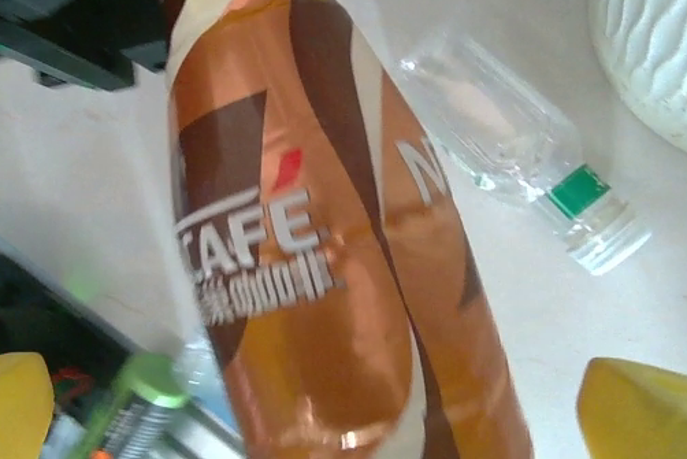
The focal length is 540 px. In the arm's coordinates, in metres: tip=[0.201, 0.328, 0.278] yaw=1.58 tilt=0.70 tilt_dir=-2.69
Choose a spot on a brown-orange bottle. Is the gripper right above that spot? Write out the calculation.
Brown-orange bottle: at (325, 274)
Where the gripper would land: (315, 382)
Error right in the picture ≈ 0.004 m
Error up in the picture ≈ 0.019 m
Picture right, in the arm's axes = (cos(yaw), sin(yaw)) = (cos(1.58), sin(1.58)) = (-0.009, 1.000)
Picture up, in the arm's axes = (-sin(yaw), cos(yaw)) = (-1.000, -0.009)
Move = error right * picture right + error up * picture up = 0.004 * (-0.009, 1.000) + 0.019 * (-1.000, -0.009) = (-0.019, 0.004) m
Target = tip + move = (0.201, 0.328) + (-0.019, 0.004) = (0.182, 0.332) m
Length of the move = sqrt((-0.019)^2 + 0.004^2) = 0.019 m
Lined up (within 0.02 m)? 0.019 < 0.02, so yes
